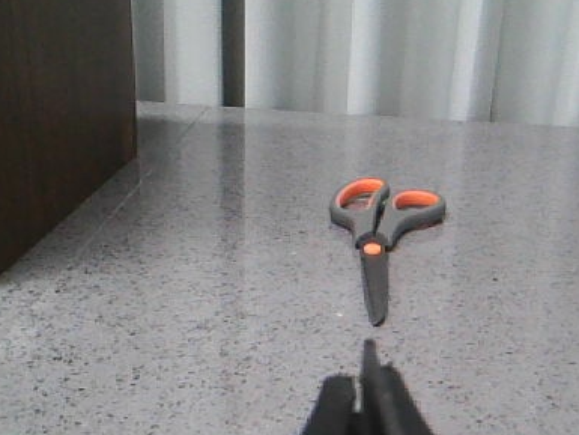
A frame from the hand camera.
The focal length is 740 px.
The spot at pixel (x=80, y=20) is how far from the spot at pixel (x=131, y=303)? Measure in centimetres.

20.1

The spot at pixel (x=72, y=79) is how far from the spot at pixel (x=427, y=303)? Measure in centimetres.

25.8

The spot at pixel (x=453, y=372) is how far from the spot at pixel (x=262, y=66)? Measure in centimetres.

51.6

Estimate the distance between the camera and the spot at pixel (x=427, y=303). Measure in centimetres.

38.4

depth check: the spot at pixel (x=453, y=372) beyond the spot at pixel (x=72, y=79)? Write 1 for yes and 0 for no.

0

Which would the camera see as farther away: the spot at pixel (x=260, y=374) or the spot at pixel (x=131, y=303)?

spot at pixel (x=131, y=303)

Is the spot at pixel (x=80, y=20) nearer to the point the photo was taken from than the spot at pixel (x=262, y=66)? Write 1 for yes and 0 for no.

1

